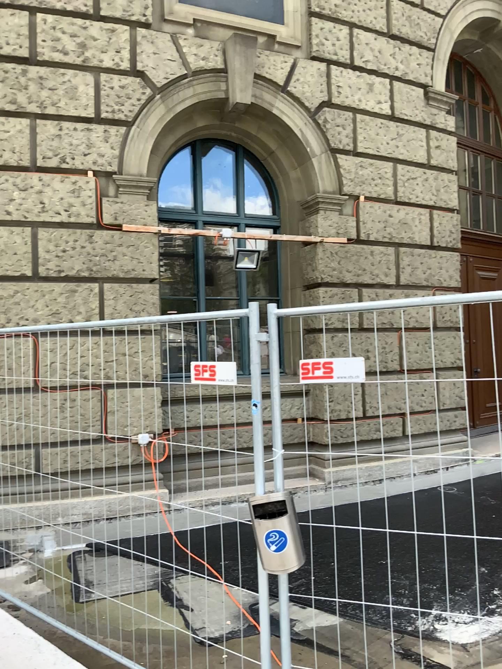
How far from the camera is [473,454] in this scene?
2092 millimetres

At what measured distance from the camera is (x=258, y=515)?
2170 millimetres

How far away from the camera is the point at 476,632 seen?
292 cm

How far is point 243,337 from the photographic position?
238cm

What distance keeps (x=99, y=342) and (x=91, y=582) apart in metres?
2.07

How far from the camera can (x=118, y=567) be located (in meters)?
4.22

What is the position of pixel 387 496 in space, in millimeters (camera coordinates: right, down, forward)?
(532, 647, 2201)

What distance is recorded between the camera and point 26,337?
347 cm

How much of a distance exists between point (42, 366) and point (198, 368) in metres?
1.38

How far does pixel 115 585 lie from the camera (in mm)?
4172

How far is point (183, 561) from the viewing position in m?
4.30

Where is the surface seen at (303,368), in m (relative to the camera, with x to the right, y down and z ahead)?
(0.22, 0.15, 2.34)

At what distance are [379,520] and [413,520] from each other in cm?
14

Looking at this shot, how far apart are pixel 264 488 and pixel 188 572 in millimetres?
2303

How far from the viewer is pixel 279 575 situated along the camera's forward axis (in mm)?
2238

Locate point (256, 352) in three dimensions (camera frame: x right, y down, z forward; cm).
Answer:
(2, 8, 234)
